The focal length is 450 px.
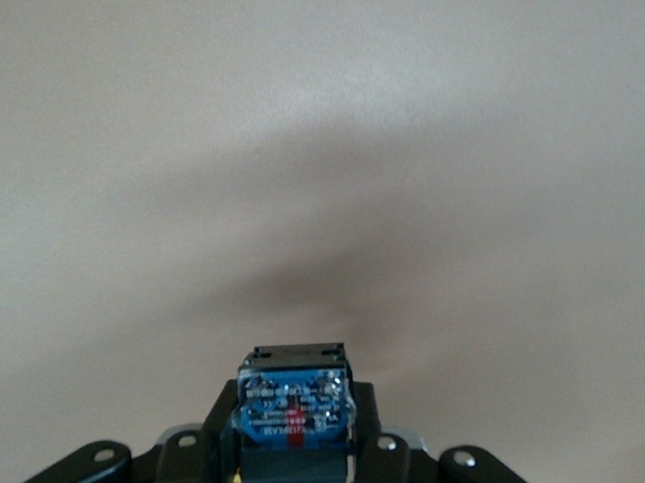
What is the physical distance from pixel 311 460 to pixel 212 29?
9.15 inches

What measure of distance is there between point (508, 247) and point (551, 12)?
138mm

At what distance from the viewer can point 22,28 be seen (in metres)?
0.258

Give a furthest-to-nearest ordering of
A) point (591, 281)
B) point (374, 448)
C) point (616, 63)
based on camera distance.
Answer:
point (591, 281) → point (616, 63) → point (374, 448)

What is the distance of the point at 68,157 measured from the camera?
0.901 ft

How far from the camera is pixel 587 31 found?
0.820 feet

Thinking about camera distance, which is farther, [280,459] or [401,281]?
[401,281]

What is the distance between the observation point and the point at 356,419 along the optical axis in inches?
5.12

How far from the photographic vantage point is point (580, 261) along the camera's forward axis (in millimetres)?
281

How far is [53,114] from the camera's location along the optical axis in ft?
0.882

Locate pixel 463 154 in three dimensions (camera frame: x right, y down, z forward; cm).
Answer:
(8.5, -5.3, 26.8)

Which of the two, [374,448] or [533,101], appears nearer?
[374,448]

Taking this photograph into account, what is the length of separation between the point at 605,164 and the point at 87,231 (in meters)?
0.326

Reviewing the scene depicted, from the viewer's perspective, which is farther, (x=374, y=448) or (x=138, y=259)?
(x=138, y=259)

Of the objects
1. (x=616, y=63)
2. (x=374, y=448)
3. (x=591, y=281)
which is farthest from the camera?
(x=591, y=281)

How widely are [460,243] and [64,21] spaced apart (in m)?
0.269

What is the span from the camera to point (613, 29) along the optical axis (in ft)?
0.818

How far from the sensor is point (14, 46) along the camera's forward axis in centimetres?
26.0

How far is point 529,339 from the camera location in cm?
29.5

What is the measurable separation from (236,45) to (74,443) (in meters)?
0.300

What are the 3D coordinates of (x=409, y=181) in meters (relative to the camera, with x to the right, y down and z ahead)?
(0.053, -0.037, 0.273)

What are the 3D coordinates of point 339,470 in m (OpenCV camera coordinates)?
(0.005, 0.067, 0.128)

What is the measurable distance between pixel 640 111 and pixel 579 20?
66mm
